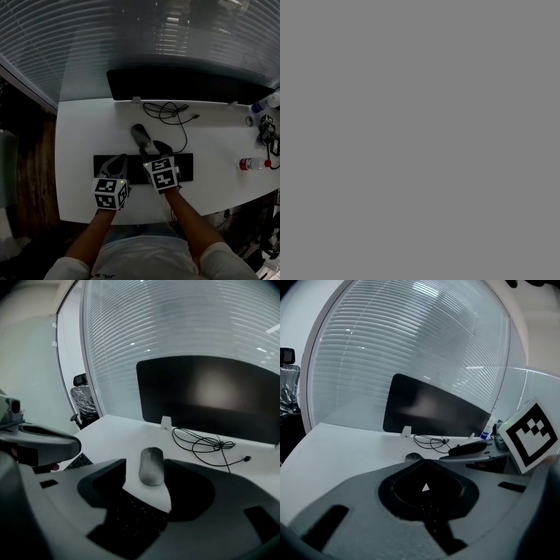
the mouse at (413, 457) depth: 26cm.
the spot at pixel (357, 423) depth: 31cm.
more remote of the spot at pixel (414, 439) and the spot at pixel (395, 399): The spot at pixel (414, 439).
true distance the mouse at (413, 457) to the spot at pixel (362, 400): 29cm.
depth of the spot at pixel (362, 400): 29cm.
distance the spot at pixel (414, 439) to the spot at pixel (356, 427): 27cm.
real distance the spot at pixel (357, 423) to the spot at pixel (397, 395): 21cm.
